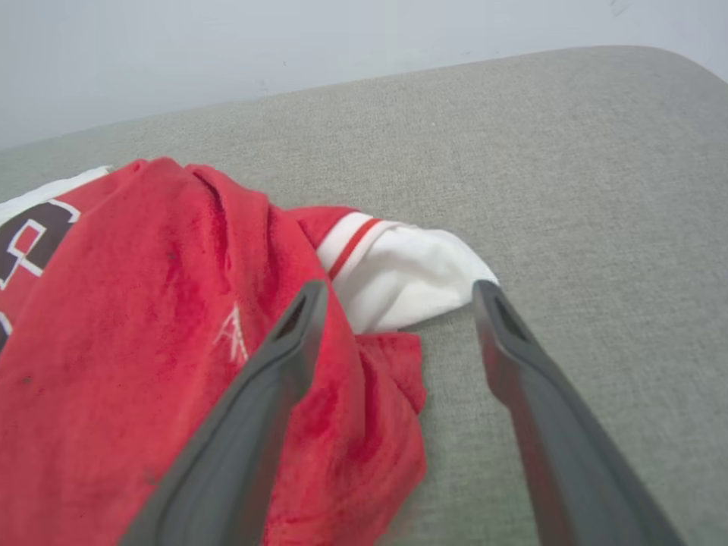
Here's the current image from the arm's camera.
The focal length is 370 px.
Prompt: How far into the scene is the spot at (29, 443), counting from the camera? (Unit: inches)
Response: About 4.9 inches.

Prompt: How far into the scene is the spot at (100, 208), counting from the camera? (Unit: inches)
Response: About 5.6 inches.

Prompt: How far into the scene is the spot at (125, 366), counting from the camera? (Unit: inches)
Response: About 5.1 inches.

Prompt: How far into the scene is the spot at (707, 199), counting from the camera? (Unit: inches)
Response: About 7.7 inches.

Prompt: How far into the scene is the spot at (639, 100), counting from the camera? (Unit: inches)
Response: About 10.4 inches.

Prompt: How far into the scene is the spot at (506, 432), counting from the camera? (Unit: inches)
Response: About 5.7 inches.

Prompt: For this image, determine the depth of the spot at (533, 182). (Unit: inches)
Response: About 8.8 inches.

